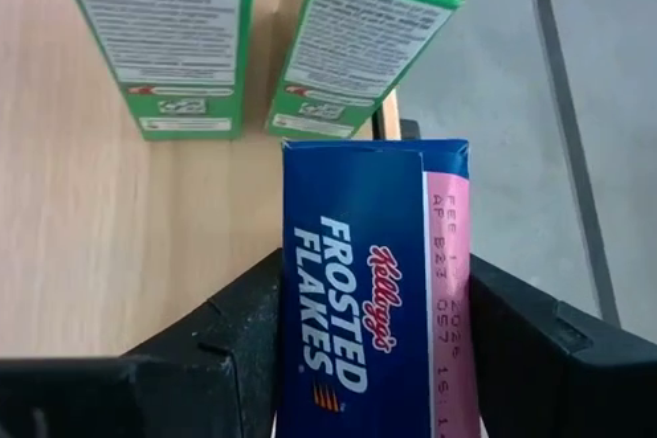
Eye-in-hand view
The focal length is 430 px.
(1) How far should the fingers shift up or down, in the wrist frame, to be in line with the green box at <168, 9>? Answer in a sentence.
Solution: It's 0.062 m up.
(2) how far sideways is the green box at <168, 9> from the tool tip
Tell me briefly.
Solution: Approximately 0.054 m left.
(3) What lateral offset separates the blue cereal box at <376, 351> from the gripper's fingertips? Tell me briefly.
Solution: Something like 0.003 m left.
